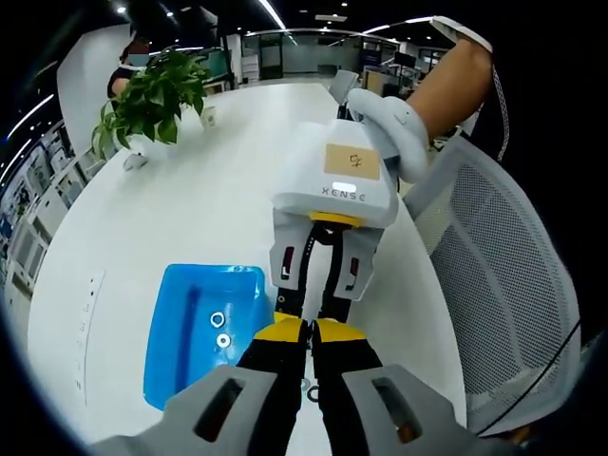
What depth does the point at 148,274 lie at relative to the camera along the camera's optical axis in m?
0.23

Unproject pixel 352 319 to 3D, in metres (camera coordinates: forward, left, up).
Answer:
(0.209, -0.051, -0.103)

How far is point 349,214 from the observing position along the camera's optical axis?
0.292 feet

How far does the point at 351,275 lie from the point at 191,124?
2.978ft

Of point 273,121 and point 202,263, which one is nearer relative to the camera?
point 202,263

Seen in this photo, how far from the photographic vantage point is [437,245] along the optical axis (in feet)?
1.01

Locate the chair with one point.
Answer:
[513, 275]

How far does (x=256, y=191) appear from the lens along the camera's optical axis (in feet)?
1.17

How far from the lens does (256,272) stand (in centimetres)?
19.0

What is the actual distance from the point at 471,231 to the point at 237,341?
1.170ft

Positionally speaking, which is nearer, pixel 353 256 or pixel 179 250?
pixel 353 256

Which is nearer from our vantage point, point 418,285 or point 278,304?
point 278,304

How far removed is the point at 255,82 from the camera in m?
4.57

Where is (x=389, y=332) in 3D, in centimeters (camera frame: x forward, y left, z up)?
(19.6, -9.4, -11.9)

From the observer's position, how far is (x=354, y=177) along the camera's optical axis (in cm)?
8.2

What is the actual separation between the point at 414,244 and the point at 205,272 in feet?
0.95

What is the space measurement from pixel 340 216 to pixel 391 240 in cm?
22.3

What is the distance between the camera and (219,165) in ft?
1.38
